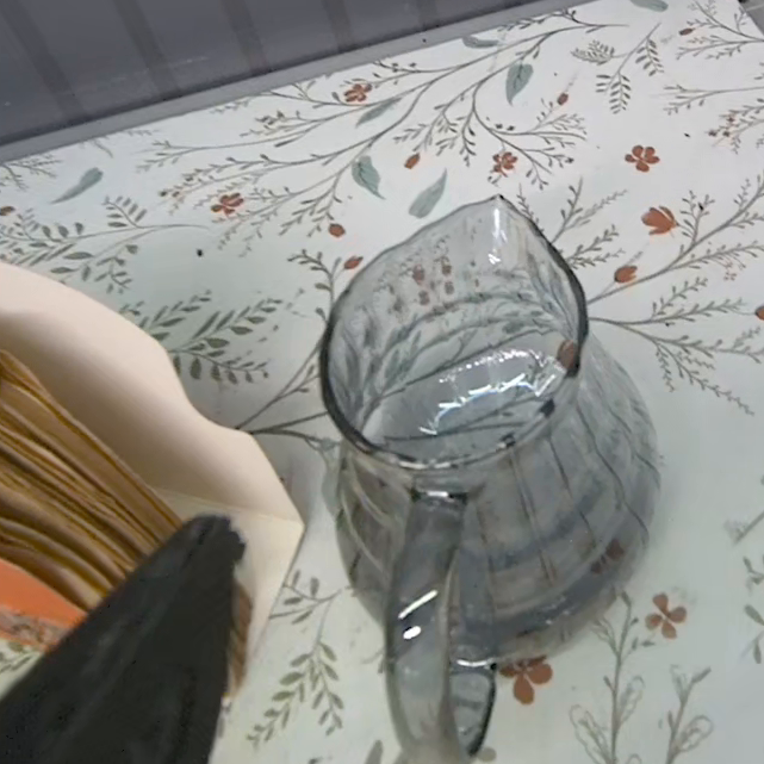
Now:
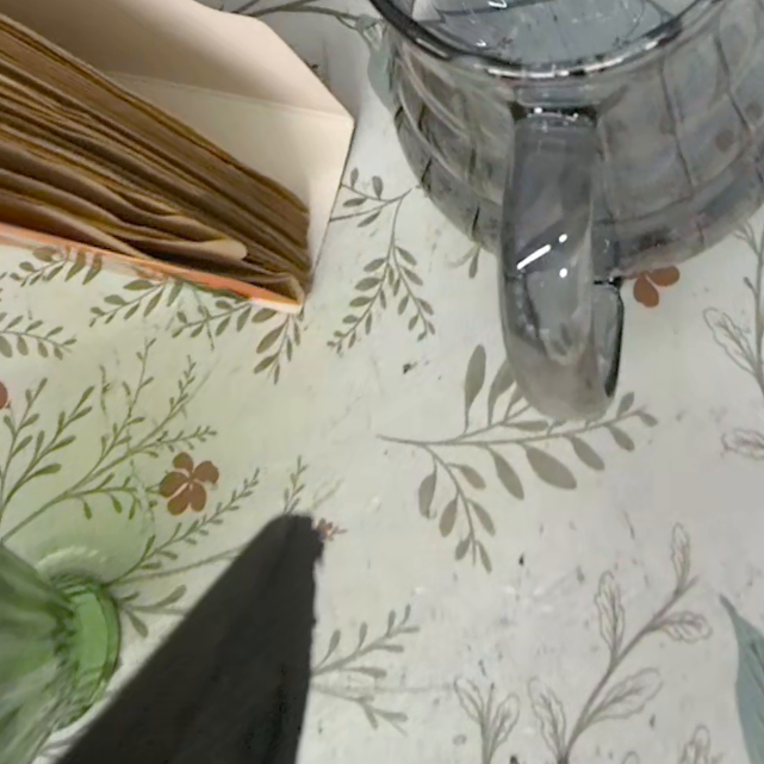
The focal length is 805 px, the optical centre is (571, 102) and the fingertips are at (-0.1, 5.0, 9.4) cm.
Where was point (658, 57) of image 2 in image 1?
[510, 455]
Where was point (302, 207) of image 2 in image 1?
[248, 602]
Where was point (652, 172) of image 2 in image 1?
[517, 561]
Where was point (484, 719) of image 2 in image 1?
out of view
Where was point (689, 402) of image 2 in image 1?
out of view
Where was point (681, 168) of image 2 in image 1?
[540, 561]
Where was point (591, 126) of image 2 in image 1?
[463, 511]
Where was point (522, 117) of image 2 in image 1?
[416, 500]
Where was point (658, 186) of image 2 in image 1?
[522, 576]
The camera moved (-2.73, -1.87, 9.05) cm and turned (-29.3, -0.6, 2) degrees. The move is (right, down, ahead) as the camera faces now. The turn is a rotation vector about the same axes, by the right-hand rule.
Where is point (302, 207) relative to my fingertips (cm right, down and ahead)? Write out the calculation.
In image 1: (248, 602)
Lens distortion: small, but non-square pixels can throw off triangulation
Depth by eye ≈ 21.8 cm
Right of the camera = (x - centre x) * depth / focal length = (302 - 571) * 21.8 / 805 = -7.3 cm
Down from the camera = (y - centre y) * depth / focal length = (207 - 102) * 21.8 / 805 = 2.8 cm
From the fingertips = (right, down, depth) - fingertips = (-7.3, 2.8, 21.8) - (-0.1, 5.0, 9.4) = (-7.2, -2.2, 12.4) cm
Between the fingers? no
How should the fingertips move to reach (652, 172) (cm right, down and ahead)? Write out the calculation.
In image 1: (517, 561)
Lens distortion: small
With the camera's turn undone = (517, 561) rotated by (29.3, 0.6, -2) degrees = (539, 109)
Disparity in x = 539 - 652 = -113 px
Pixels from centre = 539 - 571 = -32 px
Depth = (focal length * move right - pixels from centre * move ahead) / disparity = (805 * (-2.73) - (-32) * 9.05) / (-113) = (-2197.65 - (-289.6)) / (-113) = -1908.05 / (-113) = 16.9 cm
Right of the camera = (x - centre x) * depth / focal length = (652 - 571) * 16.9 / 805 = 1.7 cm
Down from the camera = (y - centre y) * depth / focal length = (172 - 102) * 16.9 / 805 = 1.5 cm
From the fingertips = (right, down, depth) - fingertips = (1.7, 1.5, 16.9) - (-0.1, 5.0, 9.4) = (1.8, -3.5, 7.5) cm
Between the fingers? no
